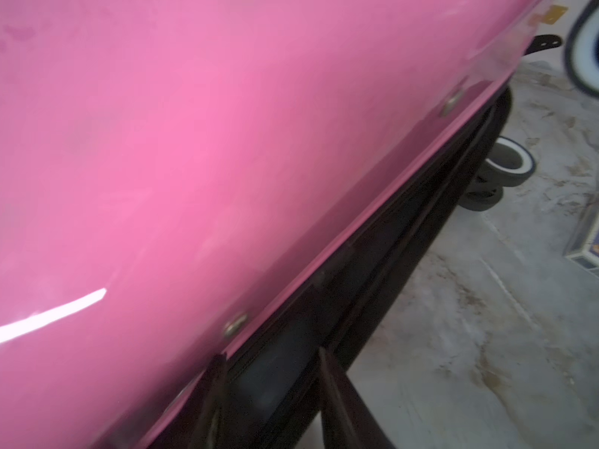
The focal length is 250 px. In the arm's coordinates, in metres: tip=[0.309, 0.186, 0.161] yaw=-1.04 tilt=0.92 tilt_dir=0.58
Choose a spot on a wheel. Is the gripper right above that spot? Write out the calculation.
Wheel: at (513, 165)
Where the gripper would land: (284, 361)
Gap right in the picture ≈ 0.229 m
Gap up in the picture ≈ 0.163 m
Picture right, in the arm's axes = (cos(yaw), sin(yaw)) = (cos(-1.04), sin(-1.04)) = (0.506, -0.862)
Picture up, in the arm's axes = (-sin(yaw), cos(yaw)) = (0.862, 0.506)
Move = gap right · picture right + gap up · picture up = 0.229 · (0.506, -0.862) + 0.163 · (0.862, 0.506) = (0.256, -0.115) m
Goal = tip + move = (0.309, 0.186) + (0.256, -0.115) = (0.565, 0.071) m
Distance to move = √(0.256² + (-0.115)²) = 0.281 m
Lined up (within 0.02 m)? 0.281 ≥ 0.02, so no
